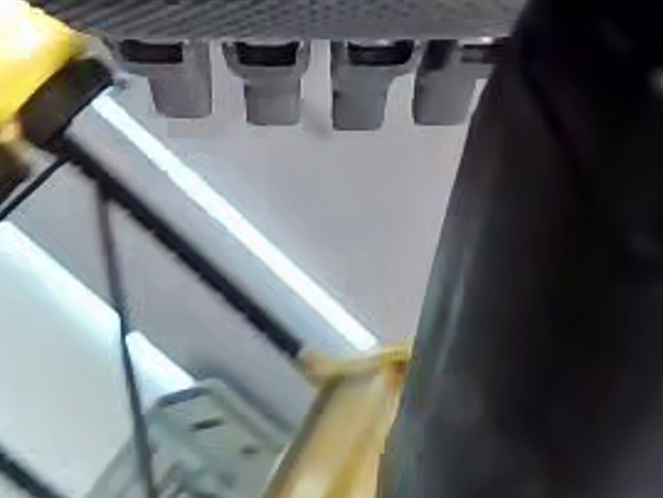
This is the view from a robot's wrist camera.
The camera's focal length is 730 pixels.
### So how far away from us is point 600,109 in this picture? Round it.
2in

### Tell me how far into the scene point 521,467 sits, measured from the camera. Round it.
3in

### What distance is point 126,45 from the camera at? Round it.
4in

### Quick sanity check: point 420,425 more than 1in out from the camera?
Yes

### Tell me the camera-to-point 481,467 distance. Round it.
3in

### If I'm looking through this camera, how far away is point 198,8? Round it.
3in

